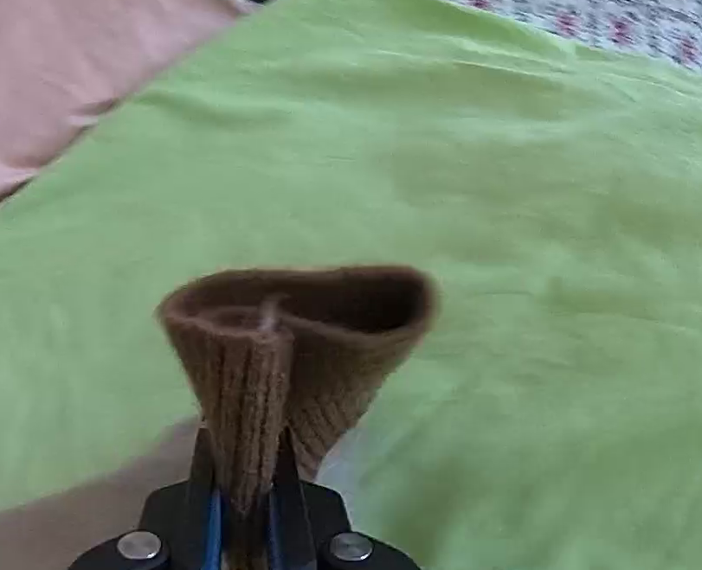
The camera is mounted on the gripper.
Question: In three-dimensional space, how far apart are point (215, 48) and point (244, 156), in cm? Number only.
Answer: 13.2

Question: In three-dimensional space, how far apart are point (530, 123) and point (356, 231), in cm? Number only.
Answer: 11.0

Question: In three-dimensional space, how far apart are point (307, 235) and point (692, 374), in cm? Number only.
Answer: 18.8

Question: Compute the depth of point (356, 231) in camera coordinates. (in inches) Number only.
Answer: 10.0

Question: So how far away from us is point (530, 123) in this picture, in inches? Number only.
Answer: 10.2

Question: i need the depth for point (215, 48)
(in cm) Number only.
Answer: 38.6

